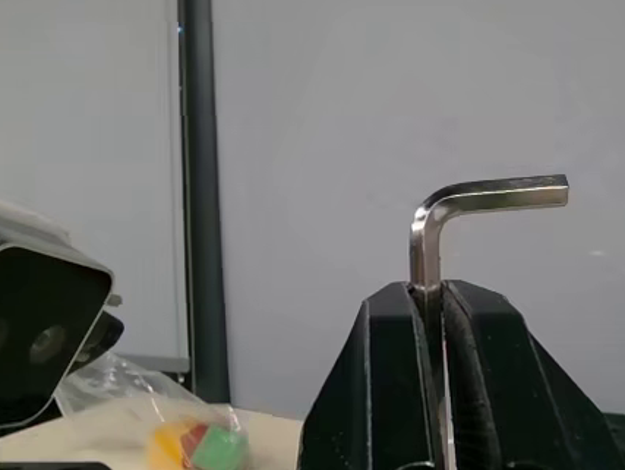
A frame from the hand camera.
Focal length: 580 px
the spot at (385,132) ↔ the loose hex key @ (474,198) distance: 0.775 m
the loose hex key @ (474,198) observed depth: 0.095 m
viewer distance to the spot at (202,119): 1.020 m
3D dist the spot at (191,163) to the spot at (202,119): 0.078 m
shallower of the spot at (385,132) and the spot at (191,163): the spot at (385,132)
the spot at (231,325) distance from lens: 1.050 m
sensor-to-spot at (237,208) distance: 1.023 m
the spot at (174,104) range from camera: 0.962 m
